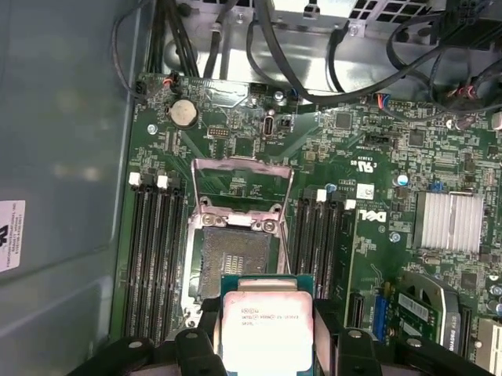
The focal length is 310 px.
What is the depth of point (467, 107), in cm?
23.5
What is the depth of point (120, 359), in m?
0.09
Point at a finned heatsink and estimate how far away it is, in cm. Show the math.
Pixel: (449, 222)
Edge pixels: (415, 218), (481, 224)
Apparent size = sqrt((481 - 415)^2 + (224 - 218)^2) = 66 px
Actual size ≈ 4.7 cm
Distance = focal length * actual size / apparent size = 310 * 4.7 / 66 = 22.1 cm
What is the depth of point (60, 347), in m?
0.18
